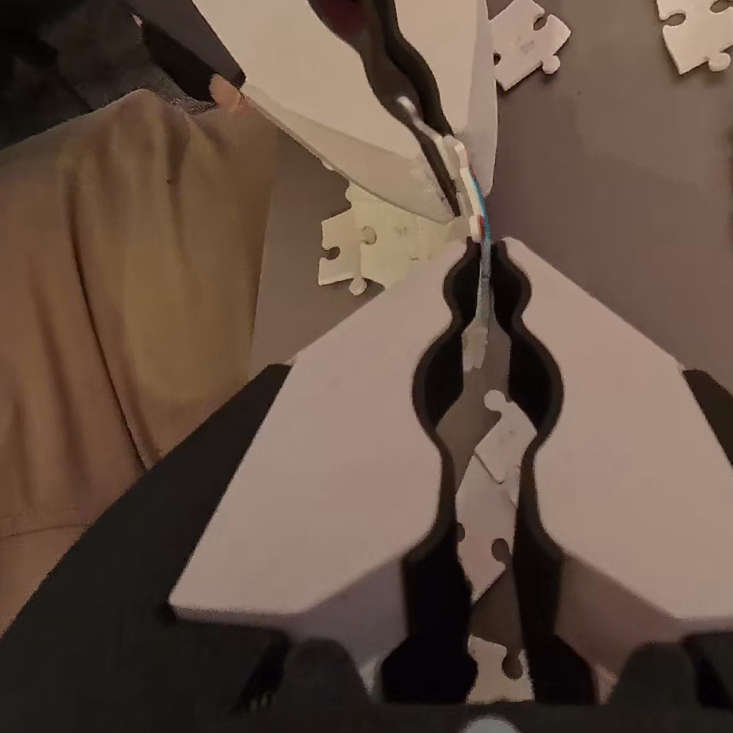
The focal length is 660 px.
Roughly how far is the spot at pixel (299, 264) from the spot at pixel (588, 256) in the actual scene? Around 104 mm.
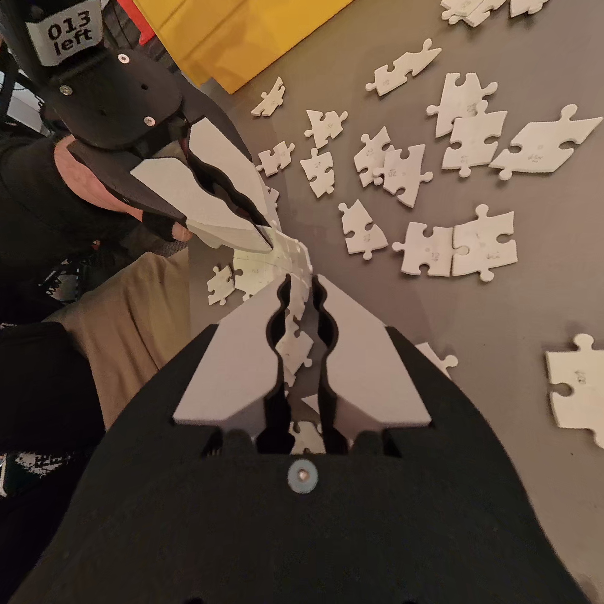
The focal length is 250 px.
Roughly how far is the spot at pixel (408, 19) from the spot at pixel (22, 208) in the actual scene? Around 351 mm.
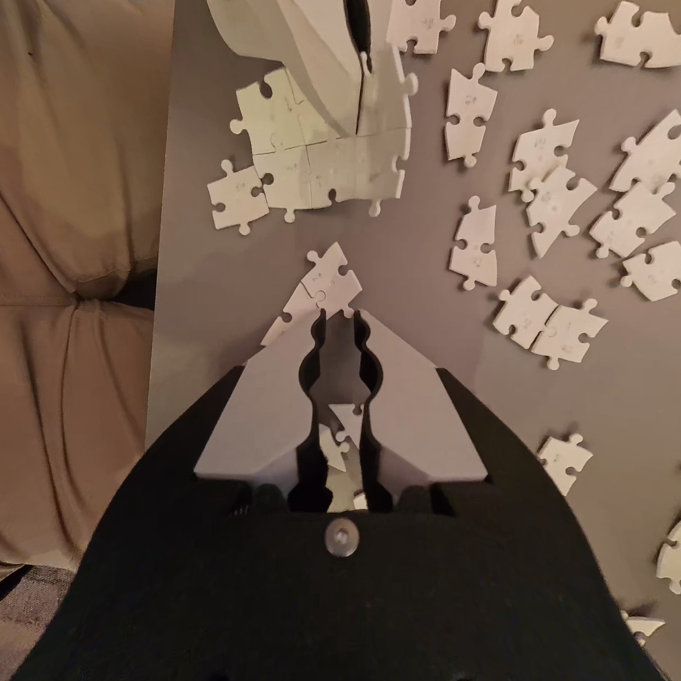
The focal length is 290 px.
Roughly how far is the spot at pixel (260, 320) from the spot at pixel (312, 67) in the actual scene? Around 111 mm.
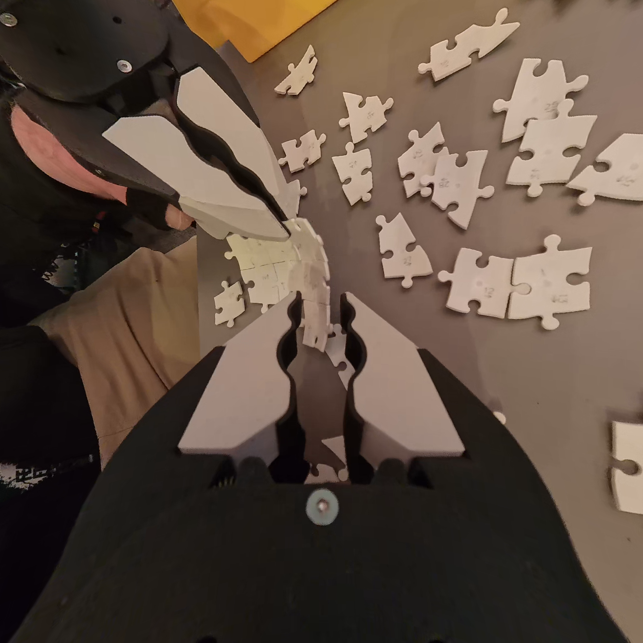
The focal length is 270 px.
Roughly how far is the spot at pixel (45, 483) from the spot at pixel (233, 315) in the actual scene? Around 214 mm.
